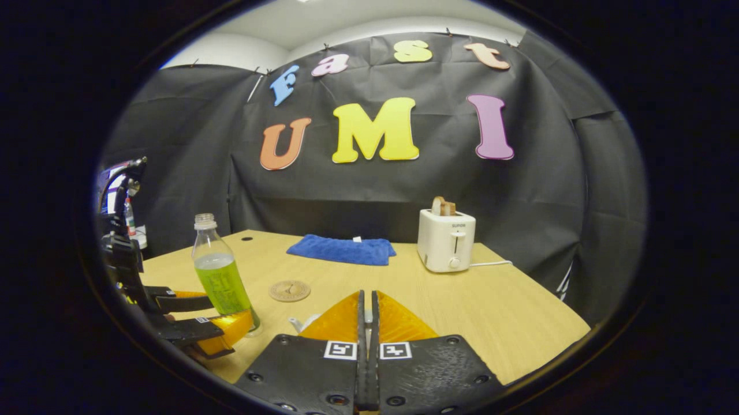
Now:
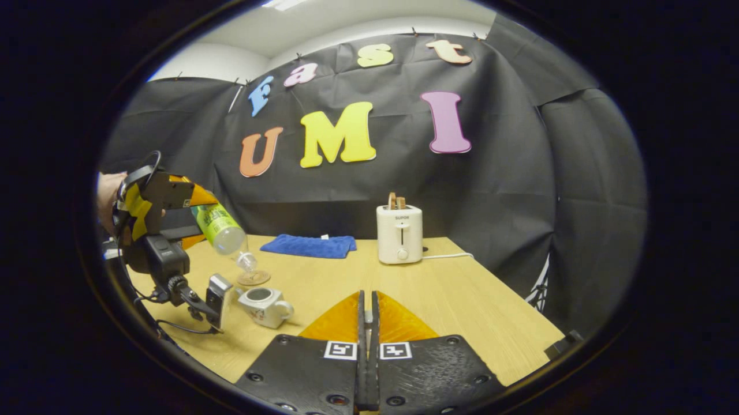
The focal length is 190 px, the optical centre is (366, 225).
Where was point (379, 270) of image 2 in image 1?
[427, 278]
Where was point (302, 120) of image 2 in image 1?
[335, 111]
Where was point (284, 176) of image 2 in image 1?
[313, 171]
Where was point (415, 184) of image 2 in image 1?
[458, 188]
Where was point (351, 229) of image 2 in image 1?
[384, 231]
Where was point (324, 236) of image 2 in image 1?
[357, 238]
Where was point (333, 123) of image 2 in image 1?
[372, 117]
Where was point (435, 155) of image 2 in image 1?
[479, 160]
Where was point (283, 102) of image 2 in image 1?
[311, 92]
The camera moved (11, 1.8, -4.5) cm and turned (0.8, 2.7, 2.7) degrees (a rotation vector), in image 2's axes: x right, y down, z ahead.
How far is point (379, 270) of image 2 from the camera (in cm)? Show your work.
In image 1: (427, 278)
Lens distortion: too large to triangulate
Depth ≈ 48.5 cm
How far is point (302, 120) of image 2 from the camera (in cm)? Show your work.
In image 1: (335, 111)
Lens distortion: too large to triangulate
Depth ≈ 77.6 cm
